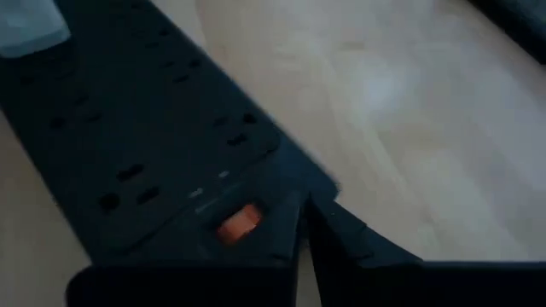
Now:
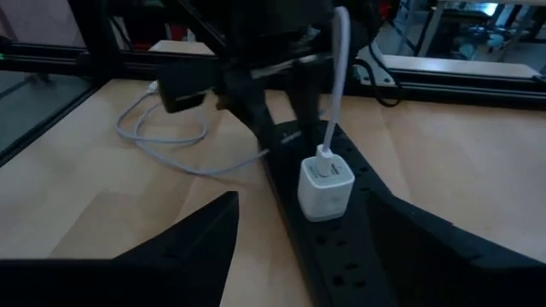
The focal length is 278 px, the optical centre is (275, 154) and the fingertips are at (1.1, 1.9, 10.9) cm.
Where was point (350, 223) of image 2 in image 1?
[96, 59]
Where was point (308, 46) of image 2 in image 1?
out of view
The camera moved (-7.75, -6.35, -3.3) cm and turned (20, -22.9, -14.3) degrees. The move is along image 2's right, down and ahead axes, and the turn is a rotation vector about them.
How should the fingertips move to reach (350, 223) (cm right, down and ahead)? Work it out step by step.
Match in image 1: (96, 59)
Lens distortion: small
Corrected for the turn = (96, 59) rotated by (-20, 22.9, 14.3) degrees = (244, 145)
Disparity in x = 244 - 350 = -106 px
Pixels from centre = 244 - 275 = -31 px
Depth = (focal length × move right - pixels from centre × move ahead) / disparity = (278 × (-7.75) - (-31) × (-3.3)) / (-106) = (-2154.5 - 102.3) / (-106) = -2256.8 / (-106) = 21.3 cm
Right of the camera = (x - centre x) × depth / focal length = (350 - 275) × 21.3 / 278 = 5.7 cm
Down from the camera = (y - centre y) × depth / focal length = (223 - 154) × 21.3 / 278 = 5.3 cm
From the fingertips = (right, down, depth) - fingertips = (5.7, 5.3, 21.3) - (1.1, 1.9, 10.9) = (4.6, 3.4, 10.4) cm
Between the fingers? no
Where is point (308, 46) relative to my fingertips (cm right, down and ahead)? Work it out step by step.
Match in image 1: out of view, so can't triangulate
Depth by eye ≈ 22.9 cm
Right of the camera = (x - centre x) × depth / focal length = (308 - 275) × 22.9 / 278 = 2.7 cm
Down from the camera = (y - centre y) × depth / focal length = (46 - 154) × 22.9 / 278 = -8.9 cm
From the fingertips = (right, down, depth) - fingertips = (2.7, -8.9, 22.9) - (1.1, 1.9, 10.9) = (1.6, -10.8, 12.0) cm
Between the fingers? no
